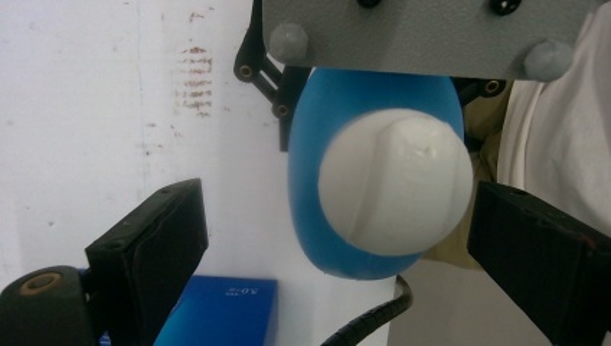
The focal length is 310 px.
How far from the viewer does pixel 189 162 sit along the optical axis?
34.9 centimetres

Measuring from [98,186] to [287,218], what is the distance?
0.723 ft

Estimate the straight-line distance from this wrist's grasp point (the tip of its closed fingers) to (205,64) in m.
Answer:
0.275

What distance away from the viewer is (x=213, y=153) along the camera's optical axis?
1.136ft

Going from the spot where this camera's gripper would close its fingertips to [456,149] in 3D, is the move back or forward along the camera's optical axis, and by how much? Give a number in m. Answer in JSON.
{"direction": "back", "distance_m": 0.034}

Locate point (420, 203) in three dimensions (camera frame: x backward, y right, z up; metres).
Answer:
(-0.079, 0.029, -0.008)

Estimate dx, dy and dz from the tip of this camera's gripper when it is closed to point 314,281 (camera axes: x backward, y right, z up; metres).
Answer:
(-0.256, 0.001, -0.121)

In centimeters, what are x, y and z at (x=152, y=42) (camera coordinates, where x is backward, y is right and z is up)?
(-32.8, -16.2, 13.8)

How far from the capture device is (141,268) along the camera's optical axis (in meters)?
0.066

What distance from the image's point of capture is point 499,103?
423 millimetres

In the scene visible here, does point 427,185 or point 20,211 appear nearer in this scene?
point 427,185

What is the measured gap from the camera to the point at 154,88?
33.6cm

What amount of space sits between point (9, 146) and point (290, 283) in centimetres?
35.7

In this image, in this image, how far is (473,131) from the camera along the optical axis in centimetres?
46.4

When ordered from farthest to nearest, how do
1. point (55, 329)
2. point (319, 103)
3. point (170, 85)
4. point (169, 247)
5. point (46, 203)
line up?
1. point (46, 203)
2. point (170, 85)
3. point (319, 103)
4. point (169, 247)
5. point (55, 329)

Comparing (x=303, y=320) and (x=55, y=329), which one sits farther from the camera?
(x=303, y=320)

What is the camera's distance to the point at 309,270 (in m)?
0.367

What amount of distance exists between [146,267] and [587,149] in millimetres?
410

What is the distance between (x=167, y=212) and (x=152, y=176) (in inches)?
12.13

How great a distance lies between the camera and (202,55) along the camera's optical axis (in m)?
0.329

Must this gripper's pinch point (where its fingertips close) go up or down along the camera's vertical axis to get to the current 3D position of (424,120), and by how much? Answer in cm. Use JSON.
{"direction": "up", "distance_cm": 1.8}

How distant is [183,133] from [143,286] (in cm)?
30.2

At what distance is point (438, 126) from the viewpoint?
74 millimetres

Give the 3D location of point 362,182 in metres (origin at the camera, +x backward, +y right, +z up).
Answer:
(-0.069, 0.013, -0.002)

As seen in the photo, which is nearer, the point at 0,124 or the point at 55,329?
the point at 55,329

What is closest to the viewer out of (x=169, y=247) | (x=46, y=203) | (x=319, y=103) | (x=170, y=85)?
(x=169, y=247)

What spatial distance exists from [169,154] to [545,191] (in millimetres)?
423
